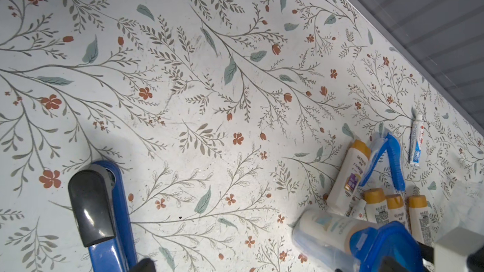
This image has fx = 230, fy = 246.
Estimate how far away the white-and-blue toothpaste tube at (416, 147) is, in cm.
44.7
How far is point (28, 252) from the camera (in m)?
0.222
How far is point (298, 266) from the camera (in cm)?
34.1
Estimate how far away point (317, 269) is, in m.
0.355
